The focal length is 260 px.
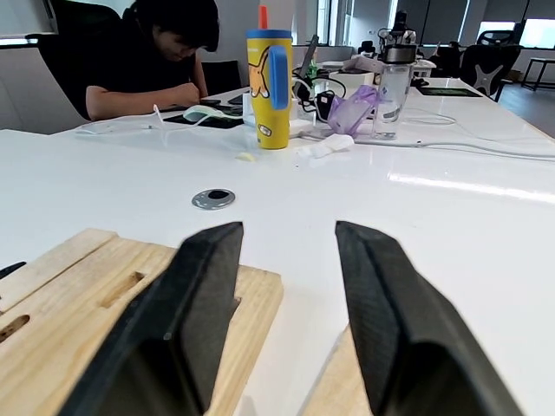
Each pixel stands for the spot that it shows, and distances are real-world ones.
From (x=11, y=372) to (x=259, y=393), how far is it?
14.1 cm

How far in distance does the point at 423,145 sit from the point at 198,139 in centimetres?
50.0

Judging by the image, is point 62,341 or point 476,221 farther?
point 476,221

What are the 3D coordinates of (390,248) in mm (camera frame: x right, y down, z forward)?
(30, 7, 72)

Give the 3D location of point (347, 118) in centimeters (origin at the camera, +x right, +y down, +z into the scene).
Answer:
(14.8, -23.0, 58.8)

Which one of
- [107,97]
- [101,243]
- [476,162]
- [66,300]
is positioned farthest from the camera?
[107,97]

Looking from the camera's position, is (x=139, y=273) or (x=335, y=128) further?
(x=335, y=128)

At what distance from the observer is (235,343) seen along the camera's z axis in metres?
0.160

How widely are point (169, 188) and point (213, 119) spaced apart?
1.542 ft

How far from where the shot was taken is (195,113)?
78.1cm

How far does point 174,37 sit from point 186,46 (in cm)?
4.0

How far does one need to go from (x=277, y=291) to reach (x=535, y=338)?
188 millimetres

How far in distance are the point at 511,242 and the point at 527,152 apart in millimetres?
380

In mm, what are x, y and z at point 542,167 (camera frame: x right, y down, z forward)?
(458, -94, 455)

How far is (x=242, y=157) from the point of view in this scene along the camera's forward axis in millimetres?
515

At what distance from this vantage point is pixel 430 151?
0.535m

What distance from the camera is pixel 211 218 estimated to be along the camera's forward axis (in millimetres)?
325

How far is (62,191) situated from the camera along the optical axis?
1.276 ft

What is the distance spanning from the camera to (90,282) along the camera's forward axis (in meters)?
0.205

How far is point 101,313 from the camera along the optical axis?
0.179 metres

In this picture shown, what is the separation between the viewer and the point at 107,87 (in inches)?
33.61

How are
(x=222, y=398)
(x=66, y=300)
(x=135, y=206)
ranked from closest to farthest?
(x=222, y=398)
(x=66, y=300)
(x=135, y=206)

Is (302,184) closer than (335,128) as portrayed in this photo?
Yes
